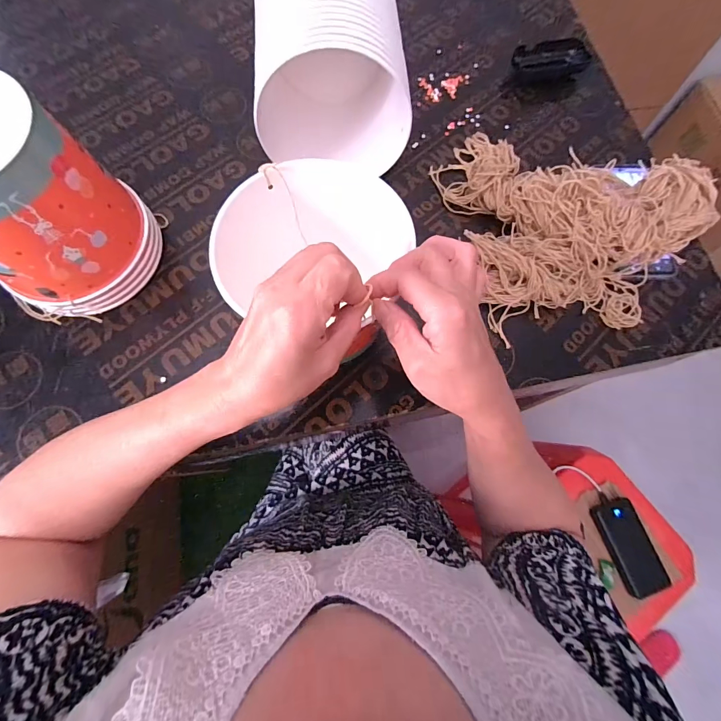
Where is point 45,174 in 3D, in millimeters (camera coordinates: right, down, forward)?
(-256, -152, 300)

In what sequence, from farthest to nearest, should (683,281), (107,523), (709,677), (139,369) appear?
(709,677)
(683,281)
(139,369)
(107,523)

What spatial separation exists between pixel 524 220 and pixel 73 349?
541 mm

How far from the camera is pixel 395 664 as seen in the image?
0.670 ft

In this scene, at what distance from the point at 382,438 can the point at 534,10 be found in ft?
2.41

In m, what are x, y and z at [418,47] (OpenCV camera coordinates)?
(0.090, -0.483, 0.559)

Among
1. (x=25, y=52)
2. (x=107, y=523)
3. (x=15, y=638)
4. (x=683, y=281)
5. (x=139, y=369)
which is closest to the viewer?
(x=15, y=638)

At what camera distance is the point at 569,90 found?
0.55 m

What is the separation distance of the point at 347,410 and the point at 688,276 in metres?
0.45

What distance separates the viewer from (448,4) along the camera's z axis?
59.8cm

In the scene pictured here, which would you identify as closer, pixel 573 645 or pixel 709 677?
pixel 573 645

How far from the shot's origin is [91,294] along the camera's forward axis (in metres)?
0.39

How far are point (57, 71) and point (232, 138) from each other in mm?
295

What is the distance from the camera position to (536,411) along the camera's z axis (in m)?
1.59

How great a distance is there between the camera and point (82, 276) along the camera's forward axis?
0.37 m

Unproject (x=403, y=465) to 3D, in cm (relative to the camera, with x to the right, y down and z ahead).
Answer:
(7.0, 16.9, 57.0)

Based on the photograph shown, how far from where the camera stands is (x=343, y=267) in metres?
0.21

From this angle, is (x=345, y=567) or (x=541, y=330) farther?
(x=541, y=330)

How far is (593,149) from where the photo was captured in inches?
19.95

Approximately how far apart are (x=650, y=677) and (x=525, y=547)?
0.11m

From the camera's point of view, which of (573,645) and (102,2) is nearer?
(573,645)

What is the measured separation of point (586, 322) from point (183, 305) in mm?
475

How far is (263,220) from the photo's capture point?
322 millimetres
